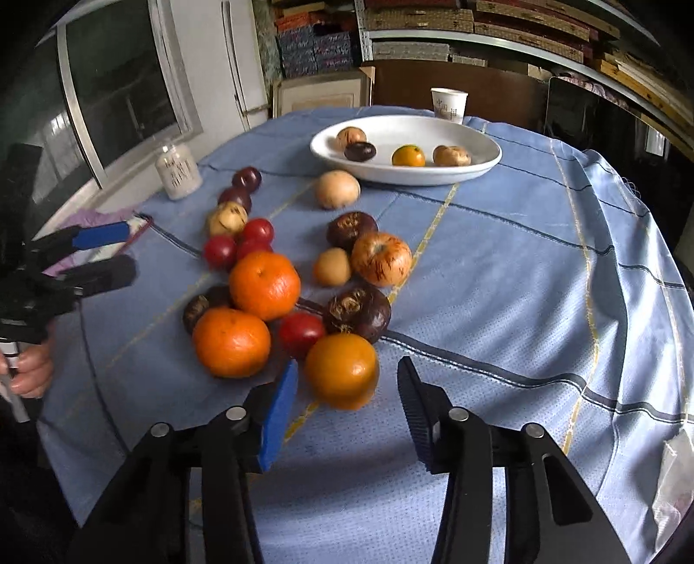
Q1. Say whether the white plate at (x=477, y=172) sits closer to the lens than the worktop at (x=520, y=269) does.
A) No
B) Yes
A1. A)

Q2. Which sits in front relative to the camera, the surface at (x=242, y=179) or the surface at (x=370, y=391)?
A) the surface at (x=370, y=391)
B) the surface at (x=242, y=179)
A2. A)

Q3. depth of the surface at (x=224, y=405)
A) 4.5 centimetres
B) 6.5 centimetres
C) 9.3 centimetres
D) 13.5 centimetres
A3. D)

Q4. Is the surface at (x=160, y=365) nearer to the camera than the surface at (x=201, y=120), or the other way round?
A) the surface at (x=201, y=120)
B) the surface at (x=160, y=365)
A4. B)

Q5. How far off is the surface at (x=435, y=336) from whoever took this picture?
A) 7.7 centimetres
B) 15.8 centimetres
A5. B)

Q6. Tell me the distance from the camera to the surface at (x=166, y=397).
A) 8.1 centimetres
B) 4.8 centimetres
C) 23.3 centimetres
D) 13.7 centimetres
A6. D)

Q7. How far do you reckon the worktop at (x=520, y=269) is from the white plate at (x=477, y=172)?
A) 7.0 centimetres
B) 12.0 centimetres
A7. B)

